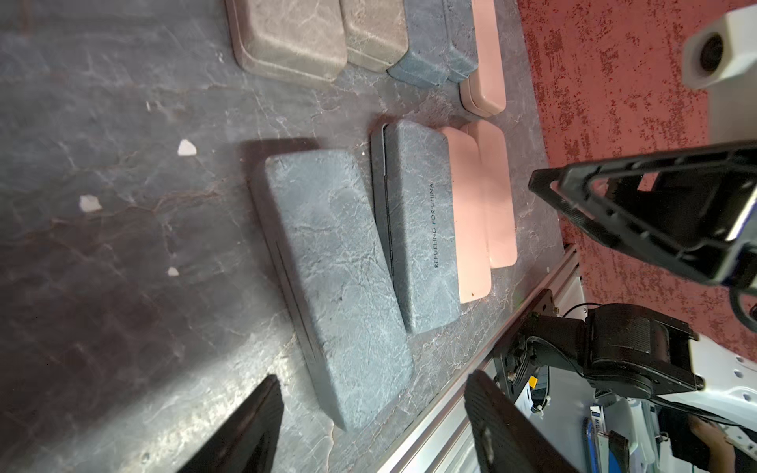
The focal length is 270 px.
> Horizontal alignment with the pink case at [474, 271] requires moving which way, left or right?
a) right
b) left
a)
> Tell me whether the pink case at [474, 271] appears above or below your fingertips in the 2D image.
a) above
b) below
a)
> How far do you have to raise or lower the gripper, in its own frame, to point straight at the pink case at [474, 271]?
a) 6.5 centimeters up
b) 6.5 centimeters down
b)
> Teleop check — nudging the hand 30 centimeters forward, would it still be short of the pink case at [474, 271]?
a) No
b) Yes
a)
